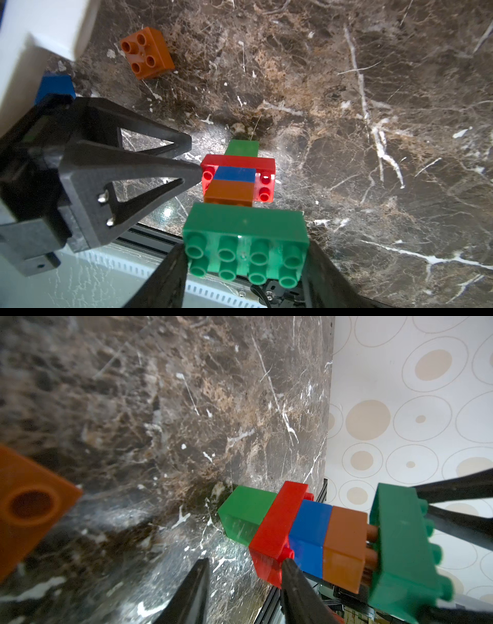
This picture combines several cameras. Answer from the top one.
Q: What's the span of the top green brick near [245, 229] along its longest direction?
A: 6.3 cm
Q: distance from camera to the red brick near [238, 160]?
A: 14.9 cm
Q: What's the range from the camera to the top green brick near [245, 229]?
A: 8.8 cm
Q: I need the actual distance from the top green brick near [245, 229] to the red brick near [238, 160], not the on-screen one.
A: 6.8 cm
